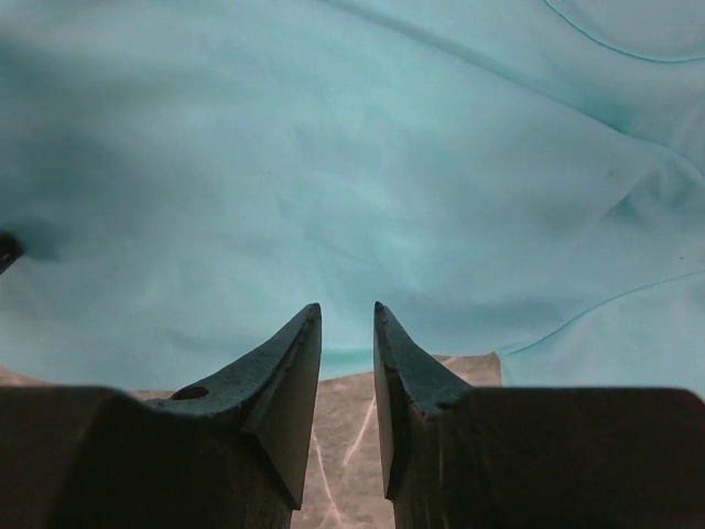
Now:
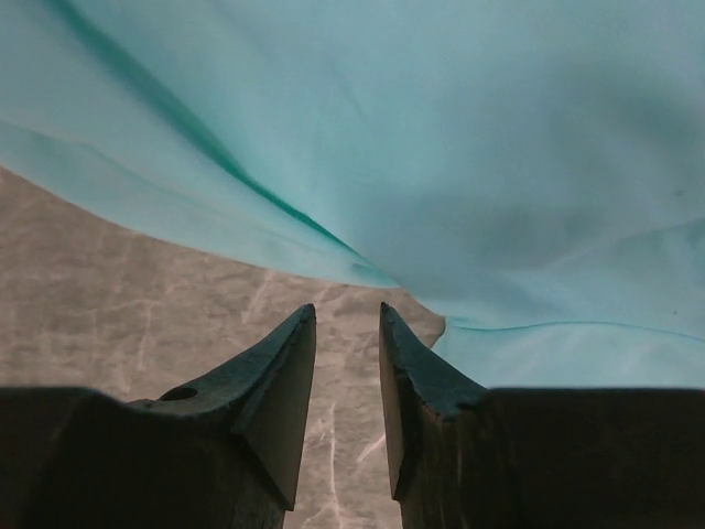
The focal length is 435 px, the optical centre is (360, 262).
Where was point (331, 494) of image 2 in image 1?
[328, 501]
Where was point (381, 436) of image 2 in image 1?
[357, 438]
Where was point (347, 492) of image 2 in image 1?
[342, 497]
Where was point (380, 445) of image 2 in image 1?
[358, 447]
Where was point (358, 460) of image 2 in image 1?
[343, 463]
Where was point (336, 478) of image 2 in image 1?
[330, 484]
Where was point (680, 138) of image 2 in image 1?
[520, 138]
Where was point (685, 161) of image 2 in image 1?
[532, 155]
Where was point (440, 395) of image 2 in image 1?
on the gripper
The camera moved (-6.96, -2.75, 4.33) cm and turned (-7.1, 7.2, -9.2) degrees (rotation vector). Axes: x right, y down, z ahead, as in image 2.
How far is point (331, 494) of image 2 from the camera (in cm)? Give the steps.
Match in image 1: (328, 501)
Lens distortion: small
Without the rotation = (328, 501) rotated by (7.1, -7.2, 9.2) degrees = (243, 427)
Shift in x = 243 - 331 = -88 px
Pixels from centre = 243 - 360 = -117 px
Depth = (focal length * move right - pixels from centre * move ahead) / shift = (435 * (-6.96) - (-117) * 4.33) / (-88) = (-3027.6 - (-506.61)) / (-88) = -2520.99 / (-88) = 28.6 cm
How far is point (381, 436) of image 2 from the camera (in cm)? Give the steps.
Match in image 1: (357, 438)
Lens distortion: small
Without the rotation = (357, 438) rotated by (7.1, -7.2, 9.2) degrees = (280, 373)
Shift in x = 280 - 381 = -101 px
Pixels from centre = 280 - 360 = -80 px
Depth = (focal length * move right - pixels from centre * move ahead) / shift = (435 * (-6.96) - (-80) * 4.33) / (-101) = (-3027.6 - (-346.4)) / (-101) = -2681.2 / (-101) = 26.5 cm
